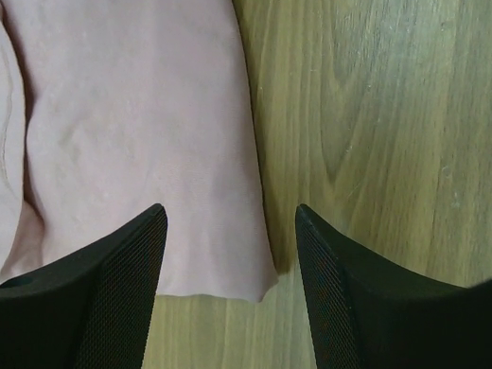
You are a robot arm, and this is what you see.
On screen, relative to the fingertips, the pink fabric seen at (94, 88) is higher.
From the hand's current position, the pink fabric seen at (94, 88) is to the left.
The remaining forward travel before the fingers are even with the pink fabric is 11.6 centimeters.
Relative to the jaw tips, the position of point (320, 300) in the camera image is lower.
